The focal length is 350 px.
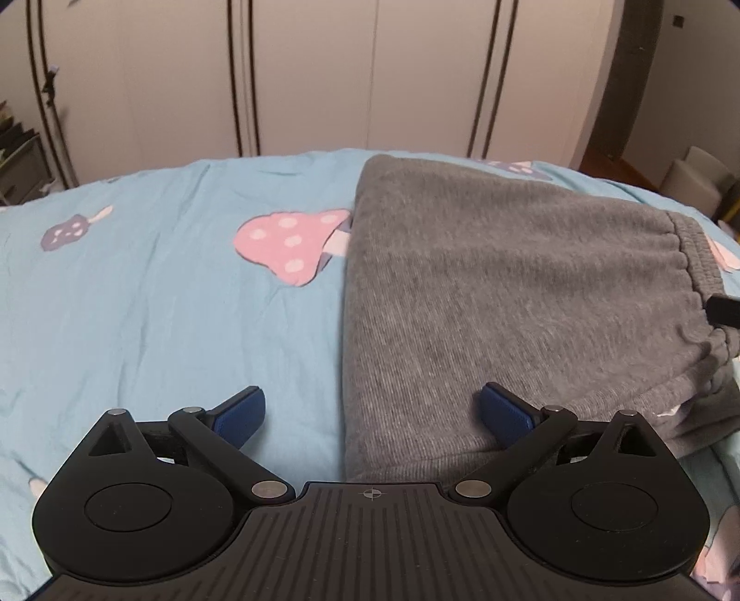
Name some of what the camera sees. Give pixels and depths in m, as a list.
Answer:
- light blue bedsheet [138,315]: 0.219 m

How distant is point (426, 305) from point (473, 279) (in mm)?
35

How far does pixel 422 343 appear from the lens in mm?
163

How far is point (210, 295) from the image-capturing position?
0.235m

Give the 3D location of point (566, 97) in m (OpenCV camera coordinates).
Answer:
(0.773, -0.840, 1.028)

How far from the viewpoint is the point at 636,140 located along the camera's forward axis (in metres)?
1.757

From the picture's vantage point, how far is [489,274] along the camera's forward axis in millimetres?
192

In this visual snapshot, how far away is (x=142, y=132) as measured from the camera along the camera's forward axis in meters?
0.987

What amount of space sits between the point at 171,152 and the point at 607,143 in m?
2.937

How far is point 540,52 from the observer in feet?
2.942

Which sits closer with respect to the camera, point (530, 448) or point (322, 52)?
point (530, 448)

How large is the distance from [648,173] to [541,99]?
147.9 centimetres

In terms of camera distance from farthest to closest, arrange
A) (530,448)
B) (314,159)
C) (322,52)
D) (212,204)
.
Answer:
(322,52)
(314,159)
(212,204)
(530,448)

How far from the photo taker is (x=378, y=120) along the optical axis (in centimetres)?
109.0

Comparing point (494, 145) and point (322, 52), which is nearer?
point (322, 52)

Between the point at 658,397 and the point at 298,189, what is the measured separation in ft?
1.175

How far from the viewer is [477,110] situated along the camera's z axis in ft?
3.533

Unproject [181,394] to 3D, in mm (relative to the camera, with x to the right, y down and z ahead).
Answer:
(-117, 53, 183)
